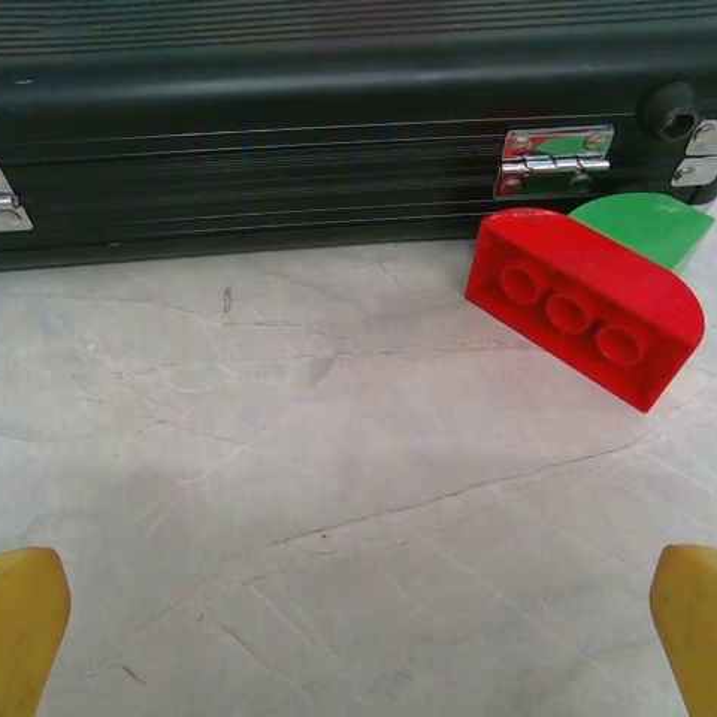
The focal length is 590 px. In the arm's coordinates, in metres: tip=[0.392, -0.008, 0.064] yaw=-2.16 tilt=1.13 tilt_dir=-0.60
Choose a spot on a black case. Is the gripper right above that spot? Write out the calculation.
Black case: at (60, 130)
Spot straight below the gripper: (353, 650)
Error right in the picture: about -0.075 m
Error up in the picture: about 0.110 m
Picture right, in the arm's axes = (cos(yaw), sin(yaw)) = (cos(-2.16), sin(-2.16)) = (-0.556, -0.831)
Picture up, in the arm's axes = (-sin(yaw), cos(yaw)) = (0.831, -0.556)
Move = error right * picture right + error up * picture up = -0.075 * (-0.556, -0.831) + 0.110 * (0.831, -0.556) = (0.133, 0.001) m
Goal = tip + move = (0.392, -0.008) + (0.133, 0.001) = (0.525, -0.007) m
Distance to move = sqrt(0.133^2 + 0.001^2) = 0.133 m
Lined up (within 0.02 m)? 0.133 >= 0.02, so no
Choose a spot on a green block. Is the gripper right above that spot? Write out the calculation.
Green block: at (655, 224)
Spot straight below the gripper: (353, 650)
Error right in the picture: about 0.085 m
Error up in the picture: about 0.100 m
Picture right, in the arm's axes = (cos(yaw), sin(yaw)) = (cos(-2.16), sin(-2.16)) = (-0.556, -0.831)
Picture up, in the arm's axes = (-sin(yaw), cos(yaw)) = (0.831, -0.556)
Move = error right * picture right + error up * picture up = 0.085 * (-0.556, -0.831) + 0.100 * (0.831, -0.556) = (0.036, -0.126) m
Goal = tip + move = (0.392, -0.008) + (0.036, -0.126) = (0.428, -0.134) m
Distance to move = sqrt(0.036^2 + (-0.126)^2) = 0.131 m
Lined up (within 0.02 m)? 0.131 >= 0.02, so no
